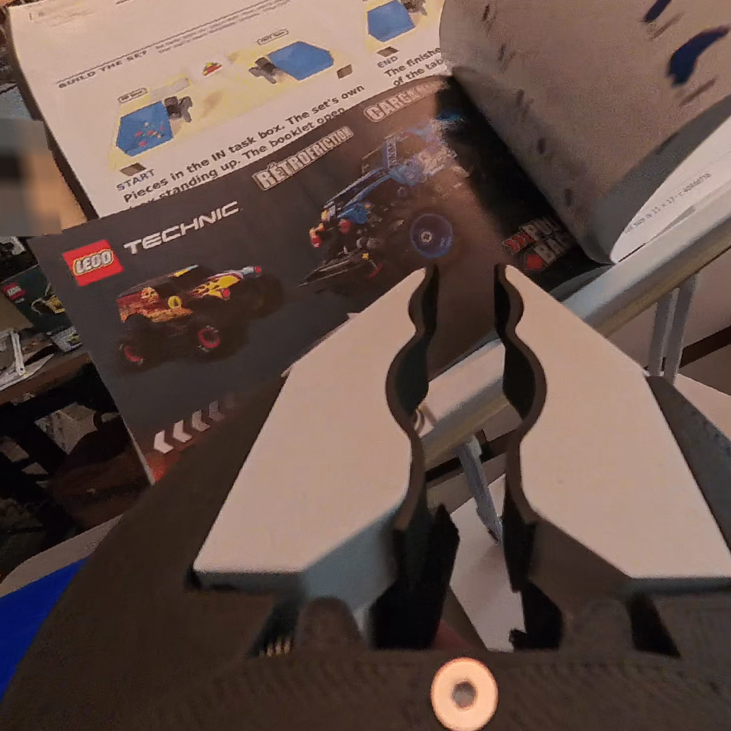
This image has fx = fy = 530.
**Question:** please estimate depth for the surface at [81, 359]
(Unit: mm)
**Answer:** 1729 millimeters

**Question:** Between the surface at [46, 499] and the surface at [387, 191], what's closest to the camera?
**Answer:** the surface at [387, 191]

**Question:** From the camera's point of view, is the surface at [387, 627] or the surface at [193, 642] farther away?
**Answer:** the surface at [387, 627]

**Question:** How far away from the viewer does the surface at [513, 187] sit (mm)?
**Answer:** 201 millimeters

**Question:** Straight-line distance, the surface at [513, 187] to the surface at [81, 359] (mm)?
**Answer:** 1744 millimeters

**Question:** Distance from the surface at [46, 499] to the surface at [387, 627] (mm)?
**Answer:** 2553 millimeters

**Question:** What is the true 3D distance from the surface at [193, 642] to the surface at [718, 473] (mm)?
**Answer:** 70 millimeters

